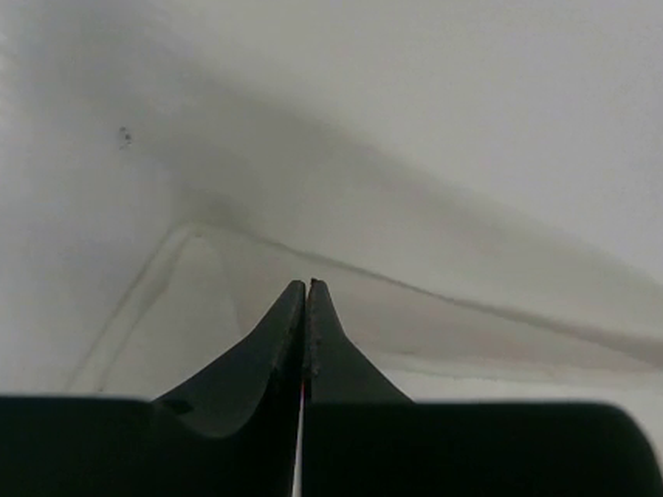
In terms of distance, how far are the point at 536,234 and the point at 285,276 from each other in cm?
12.1

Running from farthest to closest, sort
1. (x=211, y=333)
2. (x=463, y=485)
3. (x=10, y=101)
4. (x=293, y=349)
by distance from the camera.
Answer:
(x=211, y=333), (x=10, y=101), (x=293, y=349), (x=463, y=485)

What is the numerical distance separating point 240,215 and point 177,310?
0.040 m

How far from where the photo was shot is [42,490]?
3.2cm

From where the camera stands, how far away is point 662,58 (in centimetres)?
28.5

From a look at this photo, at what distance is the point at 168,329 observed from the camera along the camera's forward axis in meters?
0.216

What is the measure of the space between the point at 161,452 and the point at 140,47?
0.178m

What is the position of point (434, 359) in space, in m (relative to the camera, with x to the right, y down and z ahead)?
(0.045, 0.049, 0.269)

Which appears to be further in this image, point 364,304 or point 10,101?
point 364,304

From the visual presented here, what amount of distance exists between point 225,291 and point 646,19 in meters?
0.227

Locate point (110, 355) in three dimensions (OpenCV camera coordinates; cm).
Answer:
(-7.6, 3.7, 21.0)

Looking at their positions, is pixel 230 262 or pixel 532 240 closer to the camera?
pixel 230 262

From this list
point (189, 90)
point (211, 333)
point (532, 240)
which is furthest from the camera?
point (532, 240)

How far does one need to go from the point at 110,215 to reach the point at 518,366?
0.197 metres

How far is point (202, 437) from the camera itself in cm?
4.3

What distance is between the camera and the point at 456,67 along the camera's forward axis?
0.787ft

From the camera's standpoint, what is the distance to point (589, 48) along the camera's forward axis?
0.265m

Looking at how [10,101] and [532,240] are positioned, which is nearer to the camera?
[10,101]

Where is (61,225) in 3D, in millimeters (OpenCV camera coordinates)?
(-87, -8, 194)

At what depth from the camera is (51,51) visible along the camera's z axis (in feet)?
0.594

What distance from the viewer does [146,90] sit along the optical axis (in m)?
0.195

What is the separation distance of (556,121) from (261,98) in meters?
0.137

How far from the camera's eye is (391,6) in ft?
0.731
